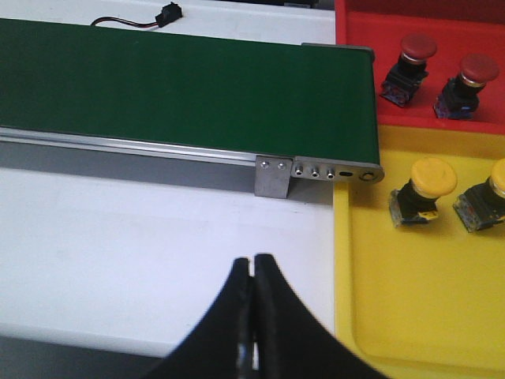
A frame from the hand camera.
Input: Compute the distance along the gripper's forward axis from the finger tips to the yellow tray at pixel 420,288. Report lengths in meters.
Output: 0.198
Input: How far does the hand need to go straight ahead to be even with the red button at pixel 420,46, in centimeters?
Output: 33.7
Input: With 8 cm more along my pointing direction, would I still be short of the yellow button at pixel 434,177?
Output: yes
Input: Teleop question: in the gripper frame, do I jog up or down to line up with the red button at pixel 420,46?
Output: up
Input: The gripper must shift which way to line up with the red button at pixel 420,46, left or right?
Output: right
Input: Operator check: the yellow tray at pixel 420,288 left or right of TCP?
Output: right
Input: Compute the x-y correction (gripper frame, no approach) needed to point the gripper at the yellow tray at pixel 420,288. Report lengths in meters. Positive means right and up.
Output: (0.148, -0.143)
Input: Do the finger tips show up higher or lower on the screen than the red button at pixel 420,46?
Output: lower
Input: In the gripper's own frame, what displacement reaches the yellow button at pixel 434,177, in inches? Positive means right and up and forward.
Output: (5.8, -1.6, 8.2)
